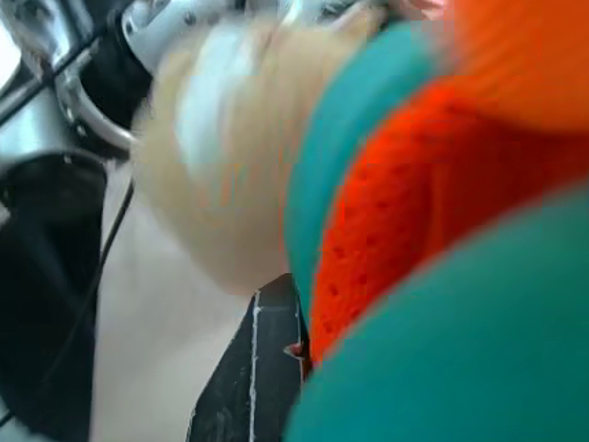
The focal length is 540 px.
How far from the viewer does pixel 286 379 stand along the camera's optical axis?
66mm

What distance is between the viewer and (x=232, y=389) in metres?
0.065

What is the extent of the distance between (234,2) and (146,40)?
0.052 m

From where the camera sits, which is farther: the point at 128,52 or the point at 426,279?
the point at 128,52

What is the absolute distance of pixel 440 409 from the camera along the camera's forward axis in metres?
0.052

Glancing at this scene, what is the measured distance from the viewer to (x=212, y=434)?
0.206ft

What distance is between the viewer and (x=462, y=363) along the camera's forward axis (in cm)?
5.1

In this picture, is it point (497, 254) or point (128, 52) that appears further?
point (128, 52)

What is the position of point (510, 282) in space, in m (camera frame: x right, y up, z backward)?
(0.020, -0.006, -0.051)

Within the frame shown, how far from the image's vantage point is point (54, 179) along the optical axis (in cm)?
32.7

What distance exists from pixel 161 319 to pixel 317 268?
334mm

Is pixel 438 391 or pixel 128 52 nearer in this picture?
pixel 438 391

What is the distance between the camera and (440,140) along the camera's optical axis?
6.4 cm

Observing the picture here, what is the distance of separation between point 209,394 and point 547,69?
2.07 inches

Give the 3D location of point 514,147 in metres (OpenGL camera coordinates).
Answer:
(0.025, 0.008, -0.062)

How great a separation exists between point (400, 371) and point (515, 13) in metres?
0.037

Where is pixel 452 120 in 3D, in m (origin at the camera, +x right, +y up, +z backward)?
(0.018, 0.011, -0.062)

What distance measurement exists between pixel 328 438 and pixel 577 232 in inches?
1.27

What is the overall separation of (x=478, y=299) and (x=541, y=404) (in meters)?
0.011

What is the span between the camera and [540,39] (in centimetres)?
5.3

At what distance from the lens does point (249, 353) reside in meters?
0.069
